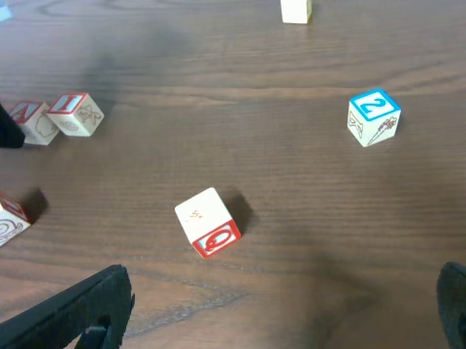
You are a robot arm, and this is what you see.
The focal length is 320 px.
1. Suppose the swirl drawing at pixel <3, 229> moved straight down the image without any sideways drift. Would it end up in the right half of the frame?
no
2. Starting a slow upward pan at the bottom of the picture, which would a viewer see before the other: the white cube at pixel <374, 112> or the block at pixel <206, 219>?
the block
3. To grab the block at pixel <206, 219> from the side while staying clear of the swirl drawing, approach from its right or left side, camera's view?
right
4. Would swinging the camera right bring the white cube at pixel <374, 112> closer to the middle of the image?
yes
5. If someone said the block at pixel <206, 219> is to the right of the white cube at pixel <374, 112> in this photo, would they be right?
no
